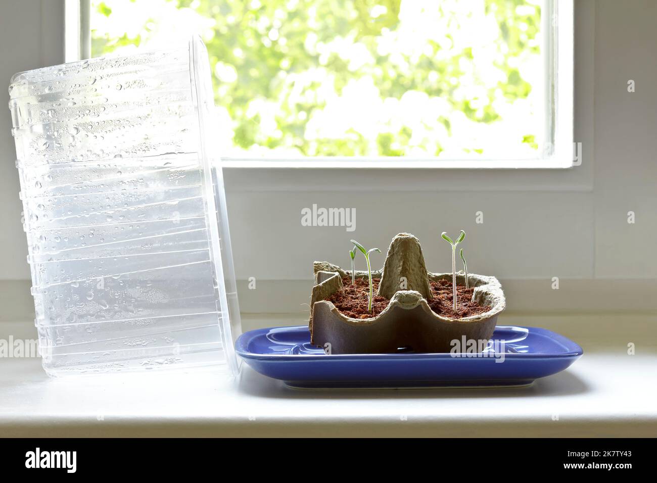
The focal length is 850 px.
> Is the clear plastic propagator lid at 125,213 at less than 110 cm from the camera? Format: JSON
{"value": true}
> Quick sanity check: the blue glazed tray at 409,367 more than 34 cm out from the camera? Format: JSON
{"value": true}
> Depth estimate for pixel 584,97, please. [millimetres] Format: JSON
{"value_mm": 612}
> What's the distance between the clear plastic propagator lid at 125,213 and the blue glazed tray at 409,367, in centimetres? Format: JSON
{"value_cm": 18.1}
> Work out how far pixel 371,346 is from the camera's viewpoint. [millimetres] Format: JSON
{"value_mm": 470}
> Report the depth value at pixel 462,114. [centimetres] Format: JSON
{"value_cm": 65.1}
